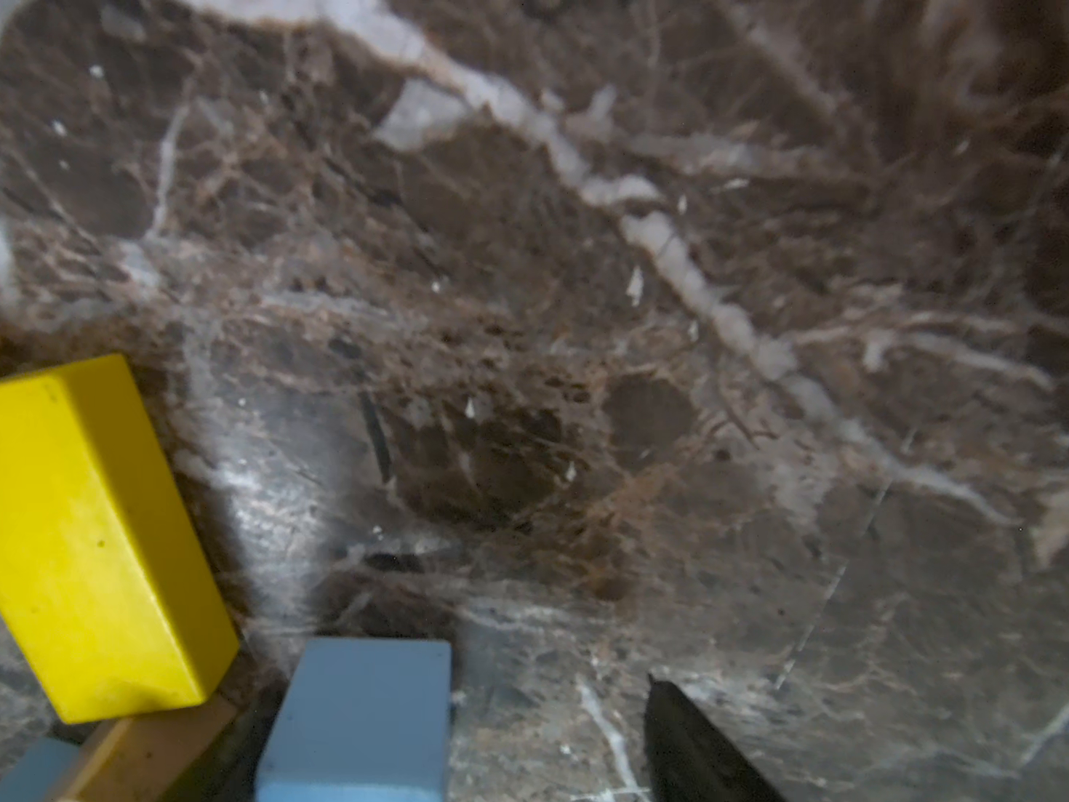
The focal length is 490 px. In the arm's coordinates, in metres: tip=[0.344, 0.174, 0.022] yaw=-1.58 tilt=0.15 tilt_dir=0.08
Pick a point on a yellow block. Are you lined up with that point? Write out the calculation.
Yellow block: at (65, 528)
Spot straight below the gripper: (468, 664)
Gap right in the image ≈ -0.065 m
Gap up in the image ≈ 0.038 m
Image right, in the arm's axes = (cos(yaw), sin(yaw)) = (cos(-1.58), sin(-1.58)) = (-0.009, -1.000)
Image up, in the arm's axes = (-sin(yaw), cos(yaw)) = (1.000, -0.009)
Move = gap right × image right + gap up × image up = -0.065 × (-0.009, -1.000) + 0.038 × (1.000, -0.009) = (0.039, 0.065) m
Goal = tip + move = (0.344, 0.174) + (0.039, 0.065) = (0.383, 0.239) m
Length of the move = √(0.039² + 0.065²) = 0.076 m
Lined up (within 0.02 m)? 0.076 ≥ 0.02, so no
